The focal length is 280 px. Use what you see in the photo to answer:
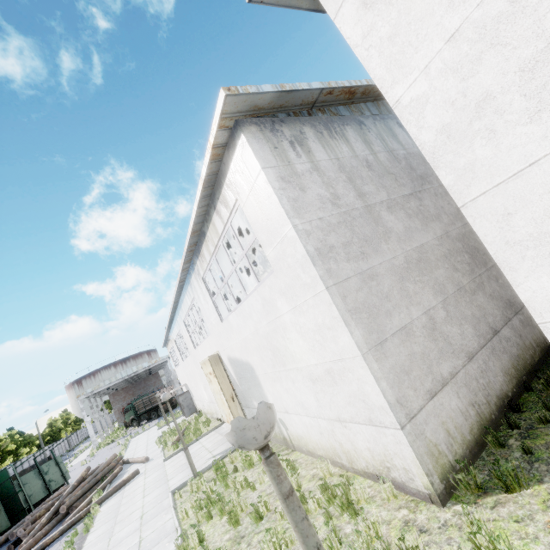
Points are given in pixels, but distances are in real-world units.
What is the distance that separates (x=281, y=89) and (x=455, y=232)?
578 cm

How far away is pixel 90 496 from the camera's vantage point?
571 inches

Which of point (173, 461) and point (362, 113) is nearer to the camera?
point (362, 113)

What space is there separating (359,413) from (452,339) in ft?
8.41

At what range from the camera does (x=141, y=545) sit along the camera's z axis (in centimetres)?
784

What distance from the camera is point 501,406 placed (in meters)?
5.72

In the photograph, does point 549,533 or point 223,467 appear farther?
point 223,467

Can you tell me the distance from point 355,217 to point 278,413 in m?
6.75

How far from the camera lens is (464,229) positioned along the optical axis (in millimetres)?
7730

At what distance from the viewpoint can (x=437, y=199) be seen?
7762 millimetres

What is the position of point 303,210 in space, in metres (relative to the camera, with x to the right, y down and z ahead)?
(0.59, -1.31, 5.61)

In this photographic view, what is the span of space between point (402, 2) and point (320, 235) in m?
3.41

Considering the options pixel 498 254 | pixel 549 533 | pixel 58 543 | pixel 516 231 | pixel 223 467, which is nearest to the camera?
pixel 516 231

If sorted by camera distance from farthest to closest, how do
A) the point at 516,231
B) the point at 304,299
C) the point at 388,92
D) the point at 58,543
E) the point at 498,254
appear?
the point at 58,543 → the point at 304,299 → the point at 388,92 → the point at 498,254 → the point at 516,231

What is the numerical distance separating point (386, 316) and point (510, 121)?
3727mm

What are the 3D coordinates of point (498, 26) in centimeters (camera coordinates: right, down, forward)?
(183, -203, 224)

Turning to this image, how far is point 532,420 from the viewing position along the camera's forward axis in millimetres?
5250

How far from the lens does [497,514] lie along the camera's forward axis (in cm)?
389

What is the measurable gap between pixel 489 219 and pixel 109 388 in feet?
183

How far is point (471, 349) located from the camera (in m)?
6.00

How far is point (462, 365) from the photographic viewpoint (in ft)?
18.8

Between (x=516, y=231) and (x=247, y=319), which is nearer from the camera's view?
(x=516, y=231)

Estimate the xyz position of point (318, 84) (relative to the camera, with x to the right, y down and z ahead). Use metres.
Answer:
(1.02, -4.47, 6.46)
